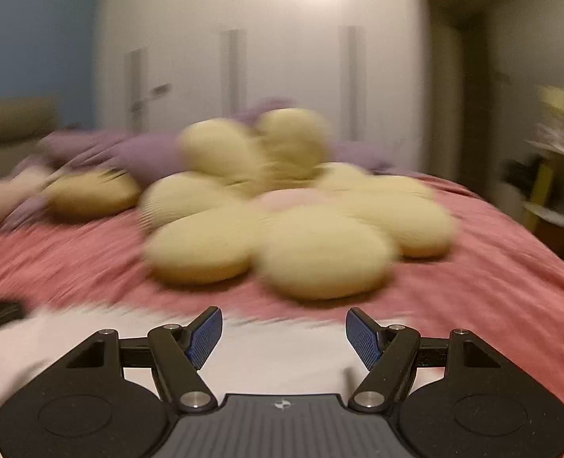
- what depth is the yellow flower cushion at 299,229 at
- 32.7 centimeters.
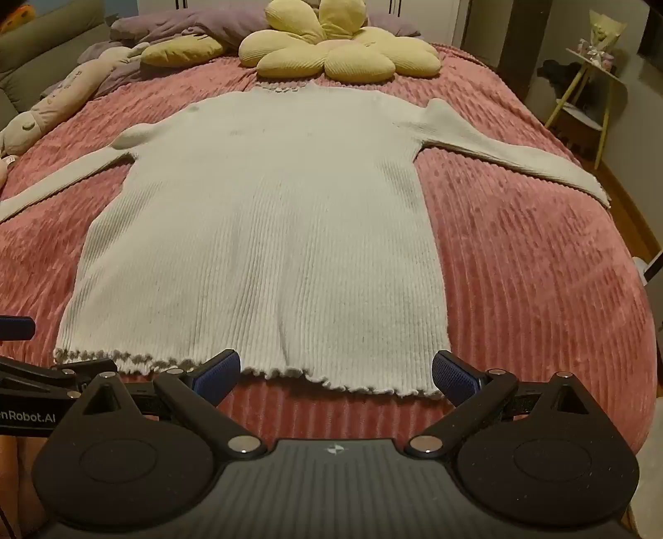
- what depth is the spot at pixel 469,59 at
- 83.0 centimeters.
